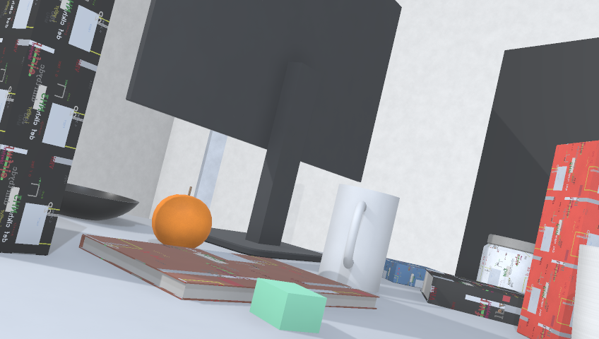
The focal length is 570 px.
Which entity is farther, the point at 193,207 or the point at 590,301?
the point at 193,207

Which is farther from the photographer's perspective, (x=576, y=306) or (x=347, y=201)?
(x=347, y=201)

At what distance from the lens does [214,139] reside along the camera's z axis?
9.175ft

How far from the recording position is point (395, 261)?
2.823 ft

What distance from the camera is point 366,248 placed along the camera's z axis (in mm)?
650

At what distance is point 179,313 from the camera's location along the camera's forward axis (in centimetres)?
34.0

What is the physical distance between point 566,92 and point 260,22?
69.1cm

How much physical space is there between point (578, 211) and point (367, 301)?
227 millimetres

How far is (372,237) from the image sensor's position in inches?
25.65

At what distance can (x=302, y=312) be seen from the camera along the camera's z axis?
36.7cm

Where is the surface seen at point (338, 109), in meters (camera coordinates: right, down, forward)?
(0.068, -0.104, 0.990)

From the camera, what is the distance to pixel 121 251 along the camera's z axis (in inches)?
17.44

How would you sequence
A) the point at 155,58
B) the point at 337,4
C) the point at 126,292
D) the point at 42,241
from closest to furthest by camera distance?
the point at 126,292
the point at 42,241
the point at 155,58
the point at 337,4

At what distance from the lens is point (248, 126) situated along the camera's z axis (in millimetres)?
801

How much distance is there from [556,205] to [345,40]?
1.610 feet

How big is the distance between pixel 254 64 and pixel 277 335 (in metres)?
0.512

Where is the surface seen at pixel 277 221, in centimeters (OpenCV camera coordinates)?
(-3.3, 7.7, 84.9)
